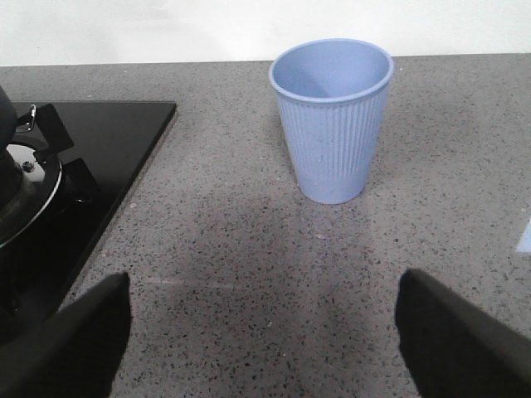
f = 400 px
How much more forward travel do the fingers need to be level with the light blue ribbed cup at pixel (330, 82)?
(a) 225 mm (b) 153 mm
(a) 225 mm
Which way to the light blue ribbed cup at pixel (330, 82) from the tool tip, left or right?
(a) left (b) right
(b) right
